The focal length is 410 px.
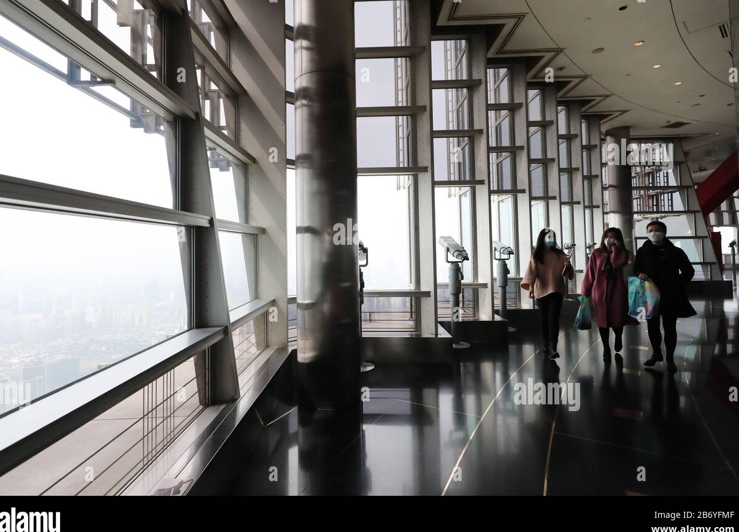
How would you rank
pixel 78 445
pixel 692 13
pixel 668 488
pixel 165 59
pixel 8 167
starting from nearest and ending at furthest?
pixel 8 167 → pixel 78 445 → pixel 668 488 → pixel 165 59 → pixel 692 13

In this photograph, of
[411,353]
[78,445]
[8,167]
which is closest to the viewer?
[8,167]

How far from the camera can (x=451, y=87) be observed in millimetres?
6459

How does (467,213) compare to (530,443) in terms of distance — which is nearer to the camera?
(530,443)

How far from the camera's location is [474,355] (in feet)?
16.4

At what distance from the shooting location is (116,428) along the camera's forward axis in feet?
6.14

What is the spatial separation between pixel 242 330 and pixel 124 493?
215 cm

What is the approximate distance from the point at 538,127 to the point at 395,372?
7003 mm

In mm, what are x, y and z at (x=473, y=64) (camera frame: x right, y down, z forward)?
(1690, -3278, 6678)

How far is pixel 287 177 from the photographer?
445 centimetres

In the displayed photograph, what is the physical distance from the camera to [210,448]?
2.04 m

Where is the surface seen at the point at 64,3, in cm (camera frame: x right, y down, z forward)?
(-112, -96, 150)

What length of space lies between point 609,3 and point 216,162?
629cm

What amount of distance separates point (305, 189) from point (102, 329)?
1.90 meters

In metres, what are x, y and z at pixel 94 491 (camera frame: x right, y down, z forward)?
(-1.08, 0.89, 1.61)

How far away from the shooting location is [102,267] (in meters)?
1.82

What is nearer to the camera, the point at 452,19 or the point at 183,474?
the point at 183,474

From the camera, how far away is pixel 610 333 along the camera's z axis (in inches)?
269

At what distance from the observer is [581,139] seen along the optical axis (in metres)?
10.1

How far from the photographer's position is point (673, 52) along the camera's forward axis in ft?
25.2

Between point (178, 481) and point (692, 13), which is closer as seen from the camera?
point (178, 481)

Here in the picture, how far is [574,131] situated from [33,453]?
37.2ft

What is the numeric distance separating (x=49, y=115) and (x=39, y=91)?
84 mm
